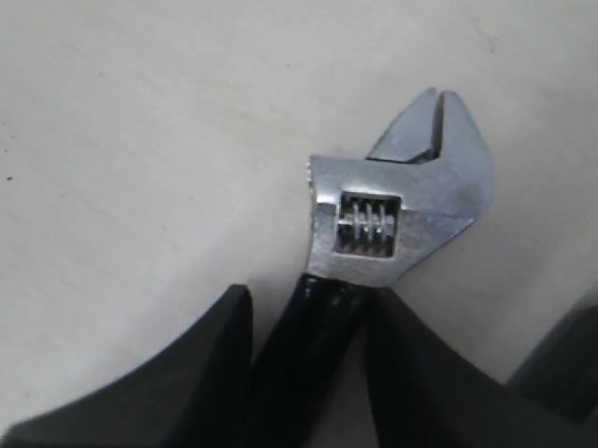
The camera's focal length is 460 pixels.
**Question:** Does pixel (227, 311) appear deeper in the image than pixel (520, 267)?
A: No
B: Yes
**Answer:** A

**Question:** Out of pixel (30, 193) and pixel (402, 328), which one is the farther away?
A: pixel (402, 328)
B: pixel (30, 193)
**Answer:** B

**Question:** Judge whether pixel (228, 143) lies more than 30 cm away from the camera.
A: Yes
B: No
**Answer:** B

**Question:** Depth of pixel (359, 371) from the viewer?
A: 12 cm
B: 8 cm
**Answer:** A

